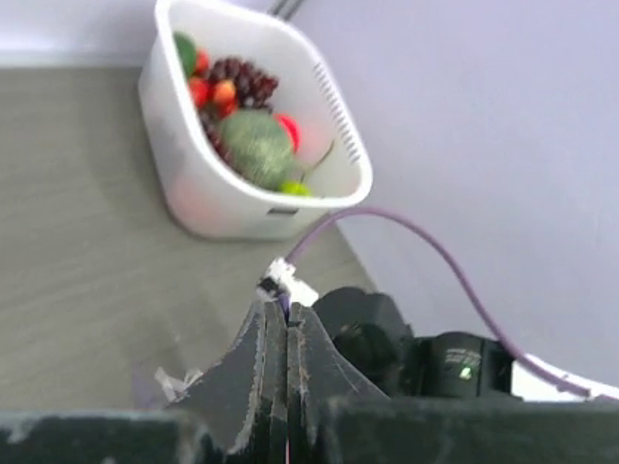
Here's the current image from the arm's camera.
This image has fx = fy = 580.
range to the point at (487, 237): 0.851 m
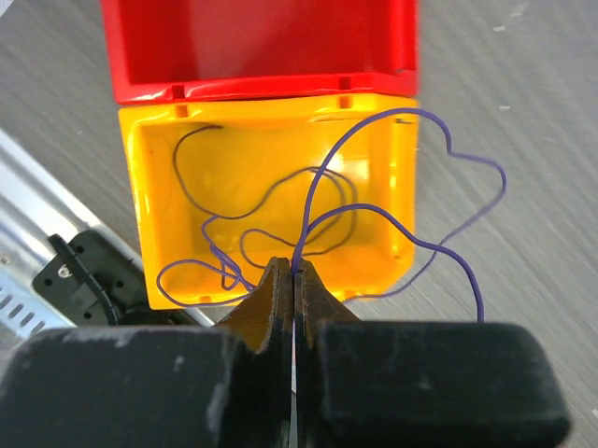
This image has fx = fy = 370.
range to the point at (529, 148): 0.281 m
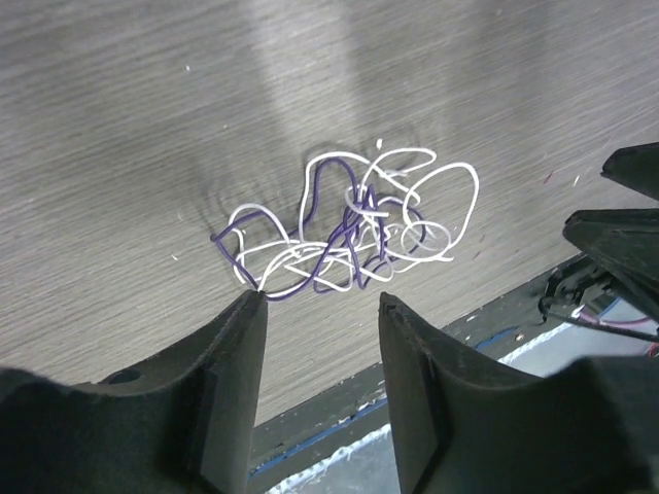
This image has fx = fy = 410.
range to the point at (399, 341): 0.105 m
